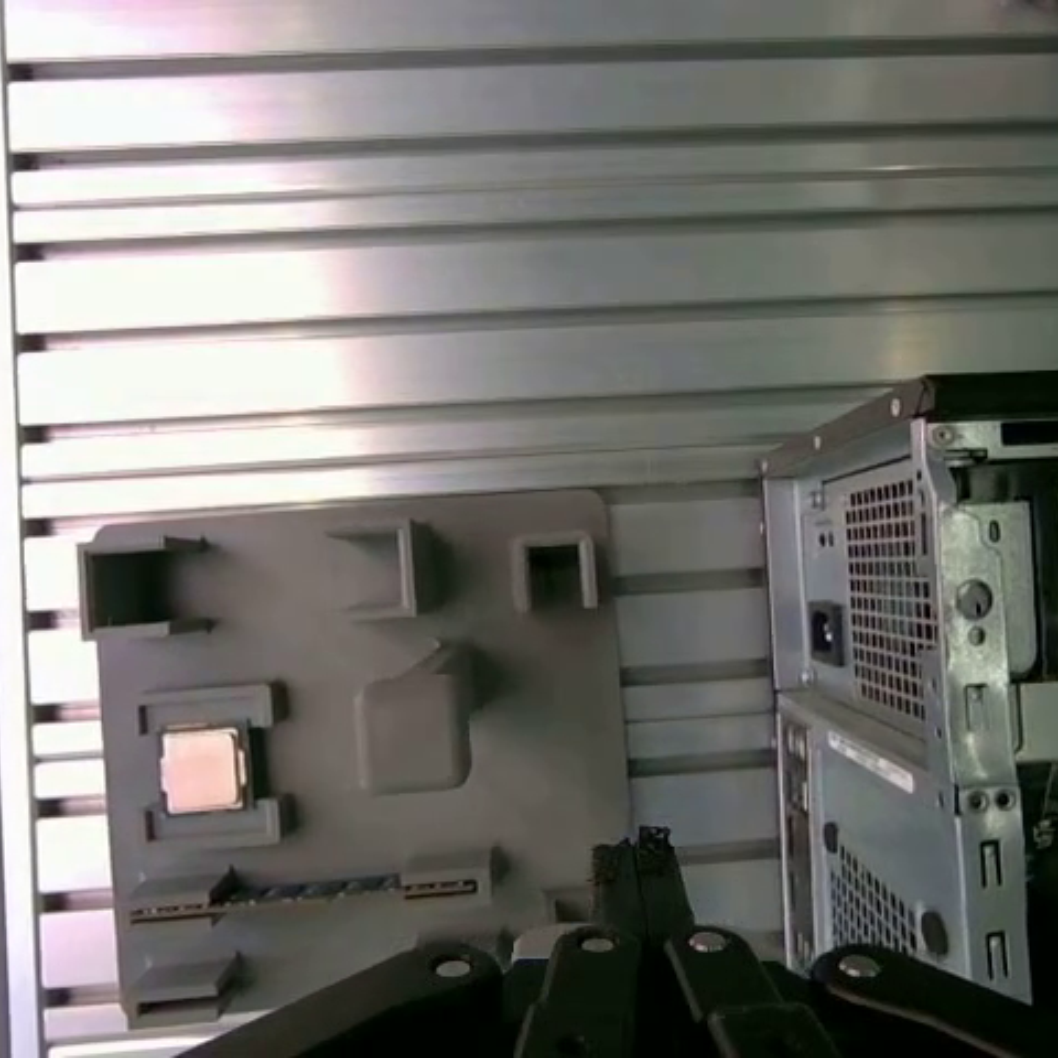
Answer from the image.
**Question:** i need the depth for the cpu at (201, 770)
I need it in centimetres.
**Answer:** about 35.1 cm

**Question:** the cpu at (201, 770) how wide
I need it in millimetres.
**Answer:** about 34 mm

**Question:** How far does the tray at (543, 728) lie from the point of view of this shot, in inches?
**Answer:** about 14.7 in

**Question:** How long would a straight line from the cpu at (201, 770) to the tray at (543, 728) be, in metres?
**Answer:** about 0.140 m

